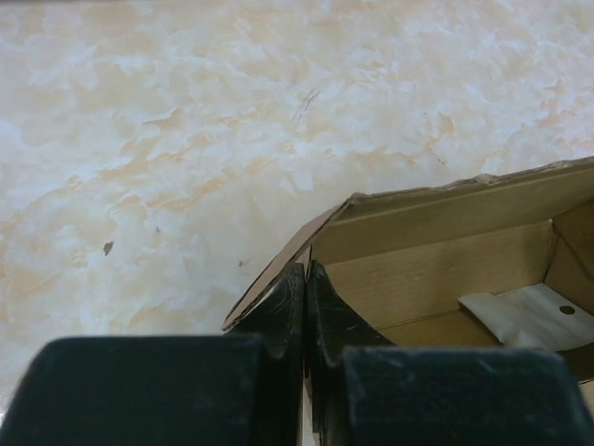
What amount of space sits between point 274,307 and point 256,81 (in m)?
0.225

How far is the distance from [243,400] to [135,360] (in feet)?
0.034

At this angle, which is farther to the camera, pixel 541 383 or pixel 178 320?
pixel 178 320

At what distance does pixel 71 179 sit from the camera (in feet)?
0.749

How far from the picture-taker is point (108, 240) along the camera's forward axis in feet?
0.721

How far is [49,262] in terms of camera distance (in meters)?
0.209

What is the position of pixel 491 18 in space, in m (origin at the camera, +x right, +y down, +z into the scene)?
(0.193, -0.203, 0.364)

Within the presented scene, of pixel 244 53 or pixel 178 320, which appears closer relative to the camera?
pixel 178 320

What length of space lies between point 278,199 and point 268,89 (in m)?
0.090

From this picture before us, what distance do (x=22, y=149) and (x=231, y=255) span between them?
0.143 meters

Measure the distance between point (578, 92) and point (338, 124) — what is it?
25.3cm

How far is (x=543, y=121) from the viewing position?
32.6 cm

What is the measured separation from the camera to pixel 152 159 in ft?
0.798

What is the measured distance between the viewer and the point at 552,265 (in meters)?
0.237

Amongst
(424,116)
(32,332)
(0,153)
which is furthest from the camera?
(424,116)

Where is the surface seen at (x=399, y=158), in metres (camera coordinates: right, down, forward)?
(0.078, -0.049, 0.281)

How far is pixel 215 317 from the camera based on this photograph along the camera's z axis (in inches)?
8.49

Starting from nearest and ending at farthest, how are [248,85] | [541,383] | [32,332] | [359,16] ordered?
1. [541,383]
2. [32,332]
3. [248,85]
4. [359,16]

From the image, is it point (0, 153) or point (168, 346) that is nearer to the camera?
point (168, 346)

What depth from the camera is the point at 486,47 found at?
1.137 feet

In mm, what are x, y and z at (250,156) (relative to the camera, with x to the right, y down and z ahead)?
(-32, -46, 257)

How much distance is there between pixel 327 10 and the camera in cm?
32.3

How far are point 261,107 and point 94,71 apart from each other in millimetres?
117
